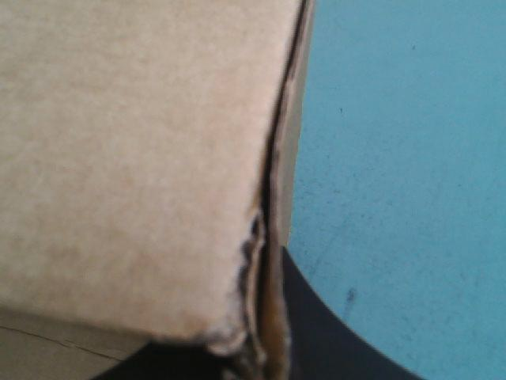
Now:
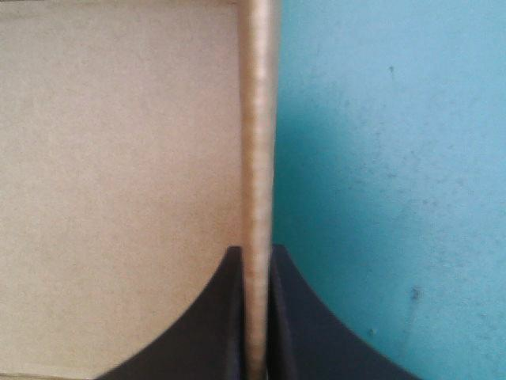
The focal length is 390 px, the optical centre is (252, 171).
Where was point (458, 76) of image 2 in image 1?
[390, 123]
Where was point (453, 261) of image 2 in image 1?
[383, 268]
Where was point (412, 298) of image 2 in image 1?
[348, 300]
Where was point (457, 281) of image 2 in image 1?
[385, 286]
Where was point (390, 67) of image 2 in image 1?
[341, 109]
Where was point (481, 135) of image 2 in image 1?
[405, 169]
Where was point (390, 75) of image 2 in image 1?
[341, 114]
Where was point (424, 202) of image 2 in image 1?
[362, 216]
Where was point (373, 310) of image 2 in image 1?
hidden
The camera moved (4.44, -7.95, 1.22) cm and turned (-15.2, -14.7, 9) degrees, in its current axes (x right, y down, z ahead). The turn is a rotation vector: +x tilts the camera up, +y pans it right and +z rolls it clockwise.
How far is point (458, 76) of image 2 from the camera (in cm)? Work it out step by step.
Match in image 1: (390, 123)
Lens distortion: small
Without the rotation = (390, 123) rotated by (15.2, 14.7, -9) degrees = (515, -40)
Disparity in y = -40 - 76 = -116 px
Pixels from centre = -40 - 171 = -211 px
Depth = (focal length * move down - pixels from centre * move ahead) / disparity = (390 * (-7.95) - (-211) * 1.22) / (-116) = (-3100.5 - (-257.42)) / (-116) = -2843.08 / (-116) = 24.5 cm
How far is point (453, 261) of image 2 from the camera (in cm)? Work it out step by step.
Match in image 1: (383, 268)
Lens distortion: small
Without the rotation = (383, 268) rotated by (15.2, 14.7, -9) degrees = (510, 136)
Disparity in y = 136 - 261 = -125 px
Pixels from centre = 136 - 171 = -35 px
Depth = (focal length * move down - pixels from centre * move ahead) / disparity = (390 * (-7.95) - (-35) * 1.22) / (-125) = (-3100.5 - (-42.7)) / (-125) = -3057.8 / (-125) = 24.5 cm
